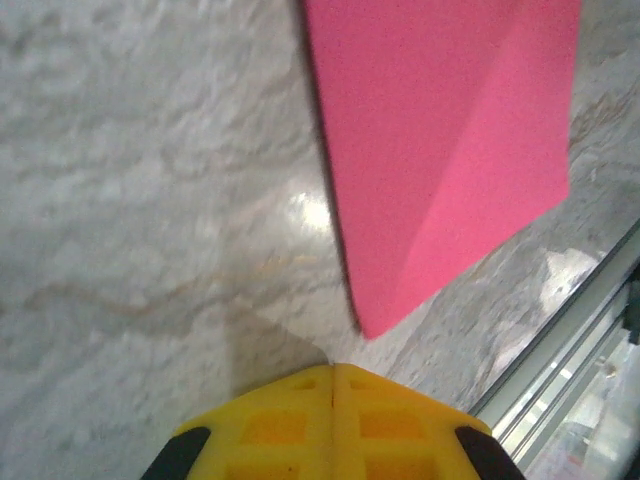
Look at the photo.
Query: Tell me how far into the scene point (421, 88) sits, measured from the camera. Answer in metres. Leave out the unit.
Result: 0.083
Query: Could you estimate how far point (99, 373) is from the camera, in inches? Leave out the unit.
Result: 2.4
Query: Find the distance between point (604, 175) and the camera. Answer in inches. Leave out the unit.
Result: 6.4
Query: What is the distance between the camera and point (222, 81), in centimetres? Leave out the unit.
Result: 5.9
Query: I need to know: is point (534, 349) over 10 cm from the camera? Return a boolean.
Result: True
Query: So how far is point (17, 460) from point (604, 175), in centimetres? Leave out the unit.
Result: 20.2
